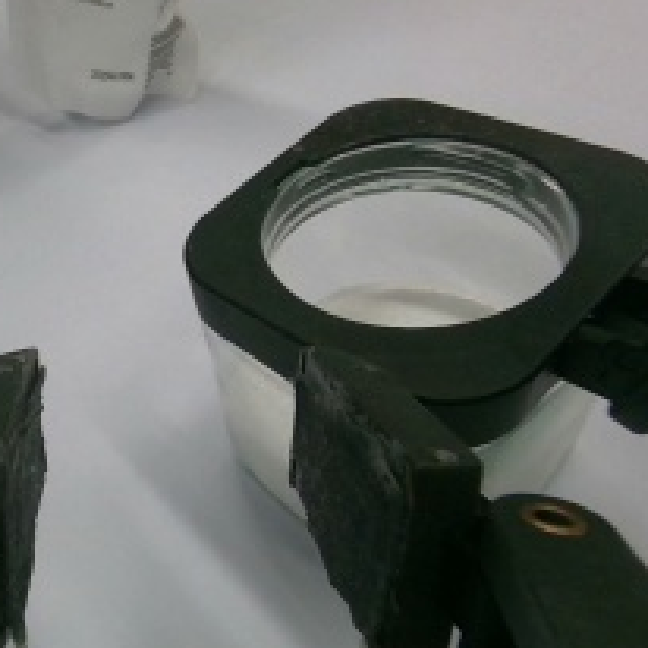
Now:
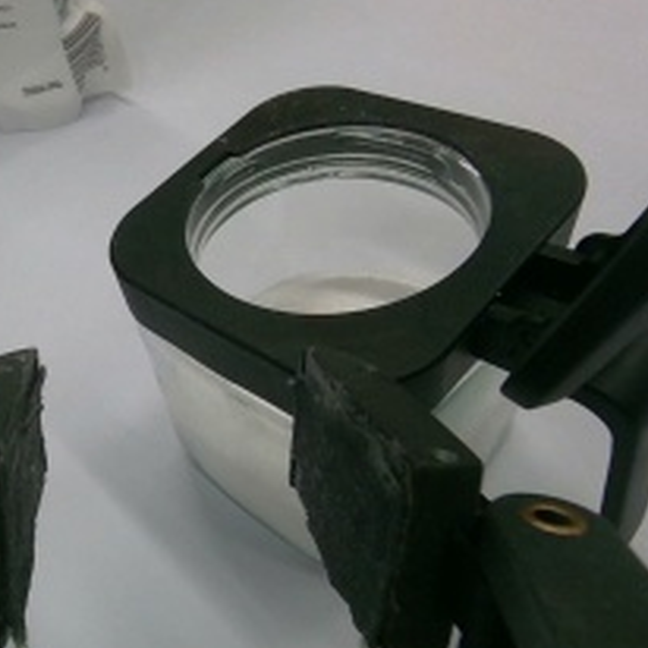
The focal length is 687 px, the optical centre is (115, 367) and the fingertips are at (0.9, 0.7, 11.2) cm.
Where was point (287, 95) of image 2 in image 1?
[365, 105]
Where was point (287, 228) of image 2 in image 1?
[354, 237]
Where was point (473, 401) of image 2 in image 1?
[548, 421]
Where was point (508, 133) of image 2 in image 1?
[594, 152]
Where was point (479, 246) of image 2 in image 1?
[568, 266]
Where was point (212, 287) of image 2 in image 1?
[287, 293]
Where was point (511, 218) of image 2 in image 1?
[600, 239]
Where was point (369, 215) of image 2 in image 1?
[441, 229]
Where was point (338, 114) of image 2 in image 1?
[415, 127]
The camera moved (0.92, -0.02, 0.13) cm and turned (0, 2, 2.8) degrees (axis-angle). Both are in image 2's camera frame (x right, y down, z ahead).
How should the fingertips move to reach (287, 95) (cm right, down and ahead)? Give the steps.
In image 1: (365, 105)
Lens distortion: small
Without the rotation = (365, 105) rotated by (0, -2, -2.8) degrees = (325, 97)
Disparity in x = 325 − 287 = 38 px
Pixels from centre = 325 − 115 = 210 px
Depth = (focal length × move right − pixels from centre × move ahead) / disparity = (687 × 0.92 − 210 × 0.13) / 38 = (632.04 − 27.3) / 38 = 604.74 / 38 = 15.9 cm
Right of the camera = (x − centre x) × depth / focal length = (287 − 115) × 15.9 / 687 = 4.0 cm
Down from the camera = (y − centre y) × depth / focal length = (95 − 367) × 15.9 / 687 = -6.3 cm
From the fingertips = (right, down, depth) − fingertips = (4.0, -6.3, 15.9) − (0.9, 0.7, 11.2) = (3.1, -7.0, 4.7) cm
Between the fingers? no
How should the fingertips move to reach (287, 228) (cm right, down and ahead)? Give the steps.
In image 1: (354, 237)
Lens distortion: small
Without the rotation = (354, 237) rotated by (0, -2, -2.8) degrees = (321, 228)
Disparity in x = 321 − 287 = 34 px
Pixels from centre = 321 − 115 = 206 px
Depth = (focal length × move right − pixels from centre × move ahead) / disparity = (687 × 0.92 − 206 × 0.13) / 34 = (632.04 − 26.78) / 34 = 605.26 / 34 = 17.8 cm
Right of the camera = (x − centre x) × depth / focal length = (287 − 115) × 17.8 / 687 = 4.5 cm
Down from the camera = (y − centre y) × depth / focal length = (228 − 367) × 17.8 / 687 = -3.6 cm
From the fingertips = (right, down, depth) − fingertips = (4.5, -3.6, 17.8) − (0.9, 0.7, 11.2) = (3.6, -4.3, 6.6) cm
Between the fingers? no
